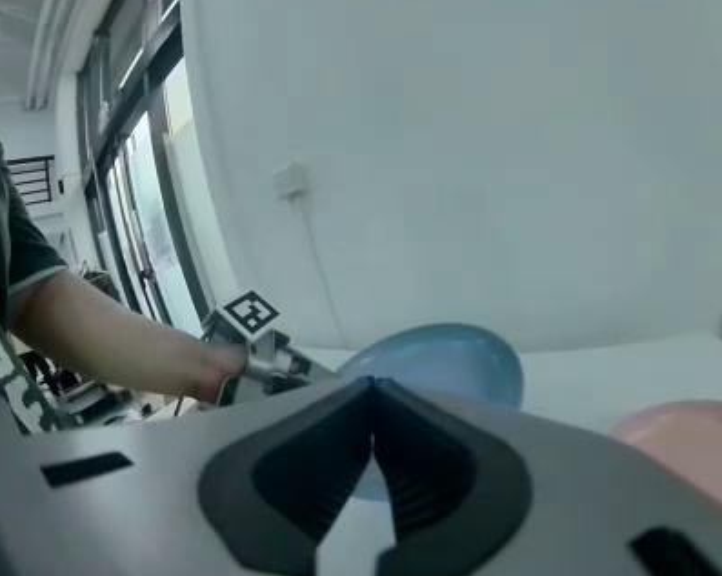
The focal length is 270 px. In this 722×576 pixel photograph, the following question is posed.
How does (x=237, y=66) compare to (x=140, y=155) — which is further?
(x=140, y=155)

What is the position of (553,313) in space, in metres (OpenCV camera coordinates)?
(0.425, 0.069, 0.537)

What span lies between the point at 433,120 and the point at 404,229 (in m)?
0.256

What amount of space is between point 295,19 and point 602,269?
3.260ft

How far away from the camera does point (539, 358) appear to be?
452 millimetres

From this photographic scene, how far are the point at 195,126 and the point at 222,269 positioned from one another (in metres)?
0.889

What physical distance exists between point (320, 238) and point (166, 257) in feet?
5.591

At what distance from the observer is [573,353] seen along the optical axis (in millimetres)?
423

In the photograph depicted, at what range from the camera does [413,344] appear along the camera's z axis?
38.8 centimetres

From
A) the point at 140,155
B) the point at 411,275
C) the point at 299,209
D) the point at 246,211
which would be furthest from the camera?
the point at 140,155

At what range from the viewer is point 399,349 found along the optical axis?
39.7 cm

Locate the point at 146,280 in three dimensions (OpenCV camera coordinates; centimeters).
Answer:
(-181.9, -0.3, 203.5)

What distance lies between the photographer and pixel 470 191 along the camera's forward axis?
0.528 m

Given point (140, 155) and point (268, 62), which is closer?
point (268, 62)

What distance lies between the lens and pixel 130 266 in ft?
7.511

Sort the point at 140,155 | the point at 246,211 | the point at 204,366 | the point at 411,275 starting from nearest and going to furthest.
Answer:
the point at 204,366, the point at 411,275, the point at 246,211, the point at 140,155

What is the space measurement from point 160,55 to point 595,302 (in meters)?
2.431

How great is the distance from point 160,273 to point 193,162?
1.039 m

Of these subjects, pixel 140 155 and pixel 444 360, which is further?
pixel 140 155

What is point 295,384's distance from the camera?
1.096ft

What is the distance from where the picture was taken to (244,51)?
0.634m

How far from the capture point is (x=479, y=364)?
12.37 inches

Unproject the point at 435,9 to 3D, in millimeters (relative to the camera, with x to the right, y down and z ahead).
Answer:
(156, -591, 395)
